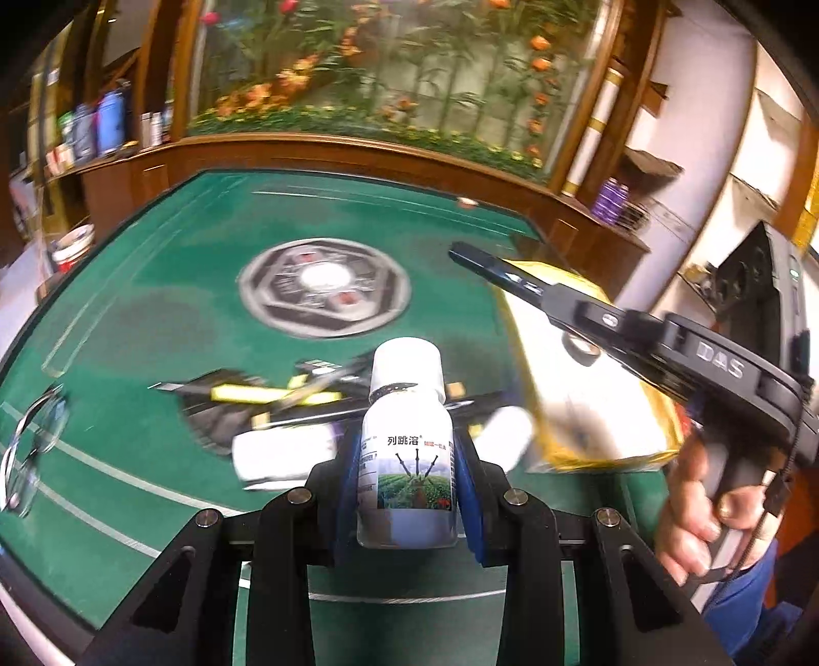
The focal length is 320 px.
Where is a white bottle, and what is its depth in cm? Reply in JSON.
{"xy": [408, 507], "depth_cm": 8.7}
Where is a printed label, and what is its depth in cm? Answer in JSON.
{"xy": [402, 470], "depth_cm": 9.2}
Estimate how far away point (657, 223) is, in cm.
114.7
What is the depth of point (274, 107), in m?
0.941
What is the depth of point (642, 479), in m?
0.243
